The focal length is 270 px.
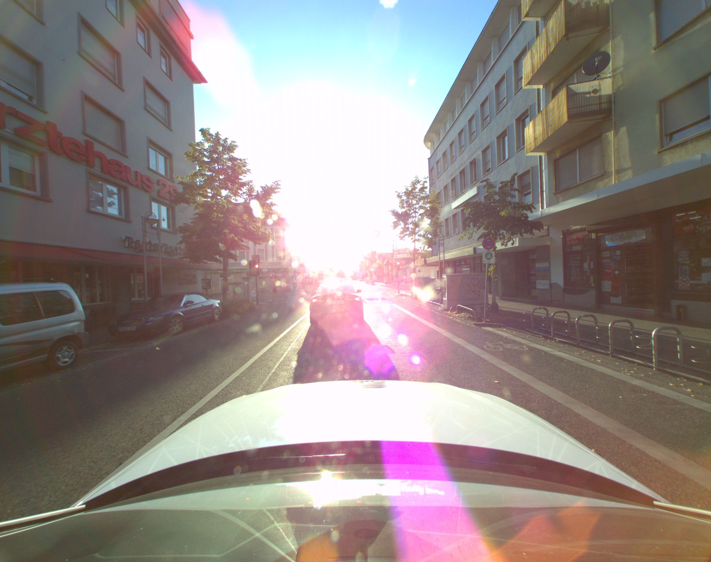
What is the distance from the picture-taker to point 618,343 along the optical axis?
5.70 meters

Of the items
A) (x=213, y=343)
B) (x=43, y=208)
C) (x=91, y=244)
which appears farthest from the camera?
(x=91, y=244)

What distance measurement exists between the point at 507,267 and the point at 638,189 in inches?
362

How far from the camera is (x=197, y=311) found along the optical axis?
999 cm

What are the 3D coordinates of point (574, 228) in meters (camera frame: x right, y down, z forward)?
(8.92, -2.09, 11.10)

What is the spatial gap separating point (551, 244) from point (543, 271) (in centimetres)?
132

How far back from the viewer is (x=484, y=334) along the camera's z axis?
7059mm

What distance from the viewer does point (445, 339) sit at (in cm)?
662

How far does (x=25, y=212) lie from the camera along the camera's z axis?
8.58 metres

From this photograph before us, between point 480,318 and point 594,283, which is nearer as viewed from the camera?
point 480,318

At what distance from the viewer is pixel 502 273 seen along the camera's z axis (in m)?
16.4

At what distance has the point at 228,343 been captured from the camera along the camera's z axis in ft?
22.2

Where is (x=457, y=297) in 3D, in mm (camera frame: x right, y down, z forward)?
(4471, 798, 12313)

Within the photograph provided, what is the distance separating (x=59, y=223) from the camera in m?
9.63

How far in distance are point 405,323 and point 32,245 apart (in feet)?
40.4

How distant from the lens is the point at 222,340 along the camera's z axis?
7.32 m

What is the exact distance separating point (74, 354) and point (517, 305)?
14.9 m

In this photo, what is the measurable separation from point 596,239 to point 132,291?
2233cm

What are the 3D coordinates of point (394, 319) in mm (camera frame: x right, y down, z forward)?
(1247, 1482, 9922)

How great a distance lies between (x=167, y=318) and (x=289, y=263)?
38.7 m

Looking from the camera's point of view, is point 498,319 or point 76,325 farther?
point 498,319

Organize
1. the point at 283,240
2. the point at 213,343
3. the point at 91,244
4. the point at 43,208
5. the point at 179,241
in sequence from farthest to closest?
the point at 283,240
the point at 179,241
the point at 91,244
the point at 43,208
the point at 213,343

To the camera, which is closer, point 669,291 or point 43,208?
point 669,291
